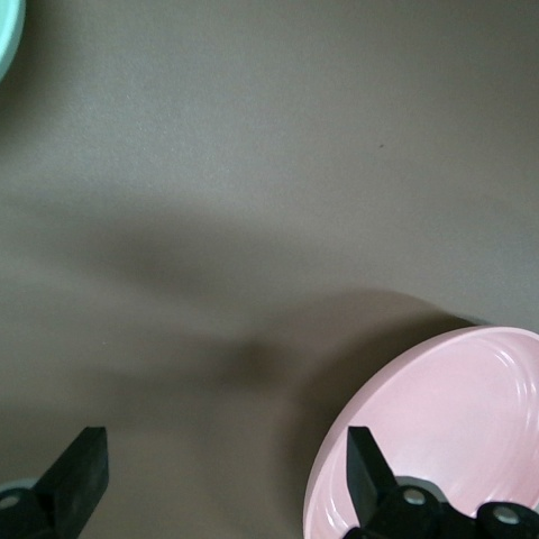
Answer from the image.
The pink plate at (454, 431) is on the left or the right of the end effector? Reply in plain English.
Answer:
Easy: right.
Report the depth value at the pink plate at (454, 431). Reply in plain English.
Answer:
Depth: 29.3 cm.
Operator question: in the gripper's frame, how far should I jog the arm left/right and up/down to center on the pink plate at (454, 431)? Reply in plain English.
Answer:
You'd move 14.5 cm to the right and 5.6 cm down.
